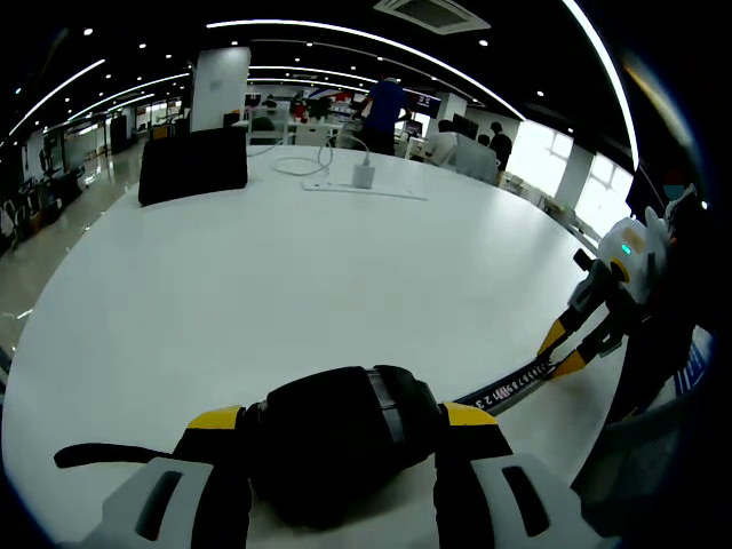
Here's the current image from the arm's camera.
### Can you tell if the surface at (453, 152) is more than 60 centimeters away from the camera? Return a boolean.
true

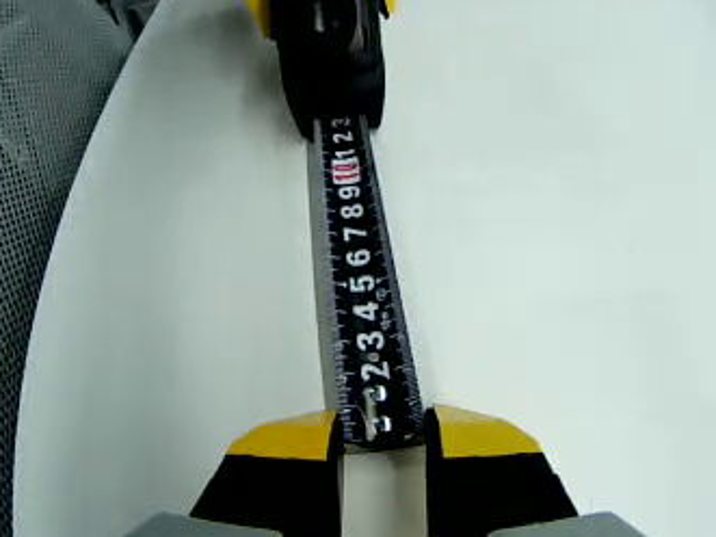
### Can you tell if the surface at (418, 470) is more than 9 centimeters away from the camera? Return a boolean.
true

